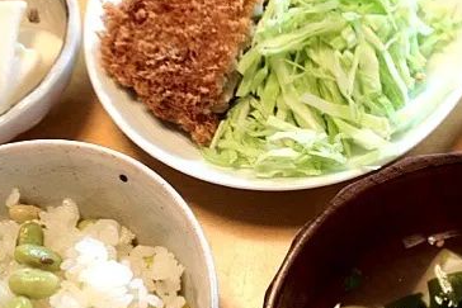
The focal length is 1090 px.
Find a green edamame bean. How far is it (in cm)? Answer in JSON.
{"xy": [33, 283], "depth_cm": 41.0}
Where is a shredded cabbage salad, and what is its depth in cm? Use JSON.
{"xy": [338, 62], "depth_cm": 48.6}
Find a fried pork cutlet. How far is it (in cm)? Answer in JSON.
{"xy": [187, 31], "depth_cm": 47.6}
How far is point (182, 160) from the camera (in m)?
0.468
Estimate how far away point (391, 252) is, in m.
0.432
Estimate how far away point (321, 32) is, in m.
0.489
